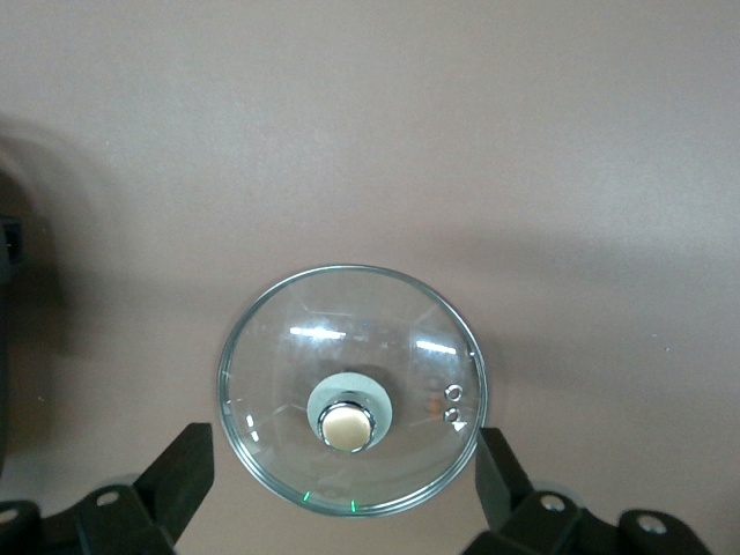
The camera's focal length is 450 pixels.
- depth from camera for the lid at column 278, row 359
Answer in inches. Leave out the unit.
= 15.7
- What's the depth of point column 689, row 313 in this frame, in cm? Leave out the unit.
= 38.1
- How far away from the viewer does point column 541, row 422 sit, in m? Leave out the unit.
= 0.405
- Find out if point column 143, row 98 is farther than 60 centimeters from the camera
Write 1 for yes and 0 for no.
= 0
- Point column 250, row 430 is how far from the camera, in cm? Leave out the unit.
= 41.4
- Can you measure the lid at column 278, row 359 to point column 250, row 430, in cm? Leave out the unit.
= 7.7
